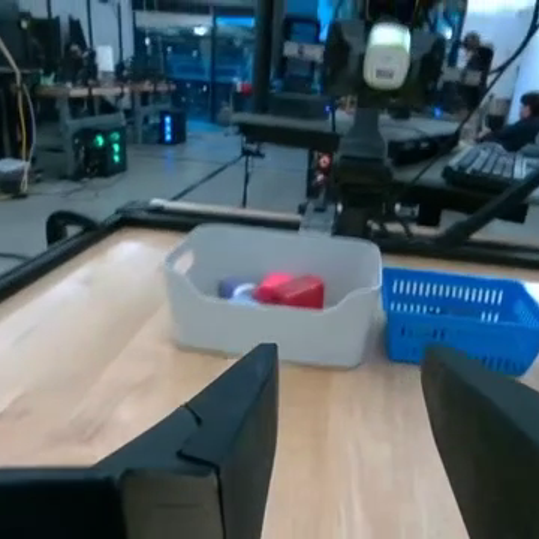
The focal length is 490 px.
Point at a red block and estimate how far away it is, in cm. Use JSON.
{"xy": [301, 292], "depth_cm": 47.3}
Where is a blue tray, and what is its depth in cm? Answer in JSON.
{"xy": [476, 324], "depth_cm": 41.8}
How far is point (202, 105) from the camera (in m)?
4.949
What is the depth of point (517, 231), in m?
0.874
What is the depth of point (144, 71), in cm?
466.6
